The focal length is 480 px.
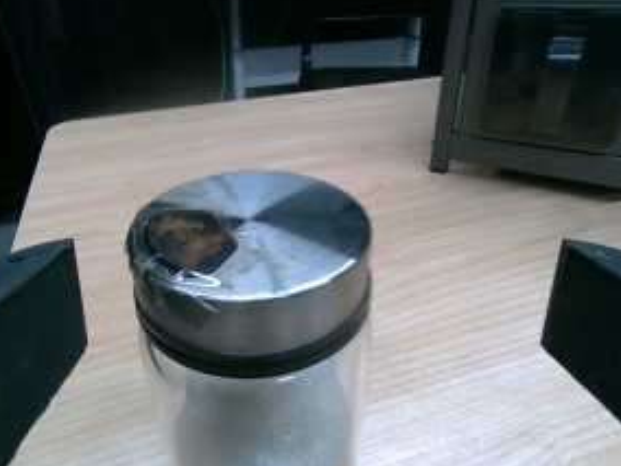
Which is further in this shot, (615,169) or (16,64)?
(16,64)

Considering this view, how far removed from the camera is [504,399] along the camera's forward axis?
0.166m

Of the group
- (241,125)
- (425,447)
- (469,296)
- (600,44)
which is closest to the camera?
(425,447)

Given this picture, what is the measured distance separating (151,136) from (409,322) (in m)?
0.247

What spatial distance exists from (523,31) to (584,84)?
0.042m

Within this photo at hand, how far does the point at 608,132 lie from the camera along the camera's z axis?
271mm

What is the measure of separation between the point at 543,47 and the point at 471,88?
41 mm

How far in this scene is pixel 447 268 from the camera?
225 mm

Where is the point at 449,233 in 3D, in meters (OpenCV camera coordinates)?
(0.069, 0.000, 0.247)

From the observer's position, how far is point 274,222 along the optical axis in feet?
0.325

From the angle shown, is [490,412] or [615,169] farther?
[615,169]

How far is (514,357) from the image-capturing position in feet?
0.594

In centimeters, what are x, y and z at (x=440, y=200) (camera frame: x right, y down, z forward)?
(7.1, -1.8, 27.2)

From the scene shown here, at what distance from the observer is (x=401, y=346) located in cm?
18.5

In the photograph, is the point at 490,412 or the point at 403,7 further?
the point at 403,7

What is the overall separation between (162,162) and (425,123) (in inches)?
7.63

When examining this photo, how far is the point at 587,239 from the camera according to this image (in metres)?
0.244

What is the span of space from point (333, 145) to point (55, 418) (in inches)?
9.32

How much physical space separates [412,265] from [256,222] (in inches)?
5.51

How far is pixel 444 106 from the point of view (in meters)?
0.298

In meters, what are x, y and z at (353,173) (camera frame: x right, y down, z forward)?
(0.026, -0.037, 0.298)

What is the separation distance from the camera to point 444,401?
16.5 centimetres

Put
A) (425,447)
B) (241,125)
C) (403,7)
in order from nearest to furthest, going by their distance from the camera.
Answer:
(425,447) → (241,125) → (403,7)
